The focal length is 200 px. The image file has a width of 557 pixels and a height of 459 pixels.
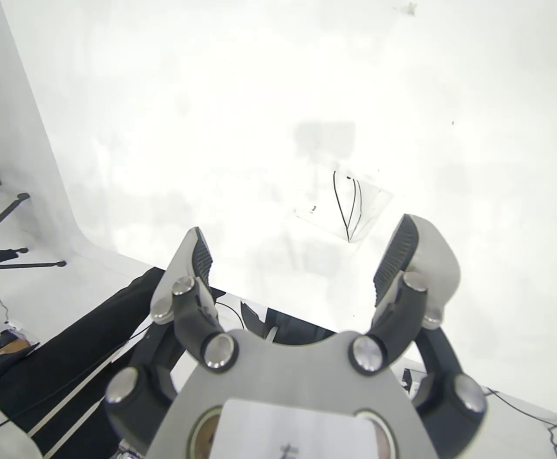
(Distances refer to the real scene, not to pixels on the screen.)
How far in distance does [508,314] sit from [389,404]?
320 millimetres

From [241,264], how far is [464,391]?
12.04 inches

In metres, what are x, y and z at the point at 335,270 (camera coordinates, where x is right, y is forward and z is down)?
(0.059, 0.284, 0.081)

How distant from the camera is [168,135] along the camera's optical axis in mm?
272

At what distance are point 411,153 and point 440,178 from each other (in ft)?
0.136

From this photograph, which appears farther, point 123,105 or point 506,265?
point 123,105

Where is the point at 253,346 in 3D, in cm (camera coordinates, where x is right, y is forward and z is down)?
(-1.3, 6.0, 4.1)

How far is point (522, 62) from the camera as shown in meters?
0.160

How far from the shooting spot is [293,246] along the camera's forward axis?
28.7cm

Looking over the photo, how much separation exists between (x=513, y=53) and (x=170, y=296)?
0.298 metres

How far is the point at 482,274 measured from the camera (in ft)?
0.765

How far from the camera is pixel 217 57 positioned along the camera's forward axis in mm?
219

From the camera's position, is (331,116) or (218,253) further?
(218,253)

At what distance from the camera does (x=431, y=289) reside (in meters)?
0.071

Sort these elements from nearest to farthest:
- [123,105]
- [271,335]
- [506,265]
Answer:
[506,265] → [123,105] → [271,335]

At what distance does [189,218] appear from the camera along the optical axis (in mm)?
318

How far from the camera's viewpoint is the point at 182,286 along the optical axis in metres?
0.080

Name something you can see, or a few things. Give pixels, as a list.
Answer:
- clear sheet (374,201)
